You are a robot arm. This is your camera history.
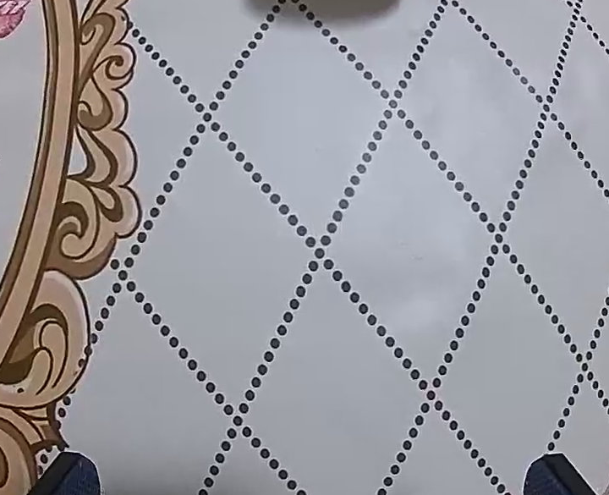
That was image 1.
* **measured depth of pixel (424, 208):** 18.3 centimetres
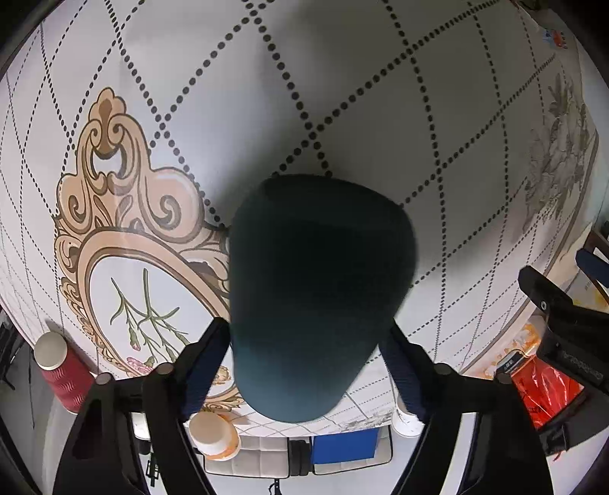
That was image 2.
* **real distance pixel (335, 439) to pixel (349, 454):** 9.1 centimetres
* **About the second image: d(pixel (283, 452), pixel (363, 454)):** 32.4 centimetres
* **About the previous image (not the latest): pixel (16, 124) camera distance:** 17.5 centimetres
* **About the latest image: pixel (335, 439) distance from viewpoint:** 71.0 centimetres
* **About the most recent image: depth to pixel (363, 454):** 65.9 centimetres
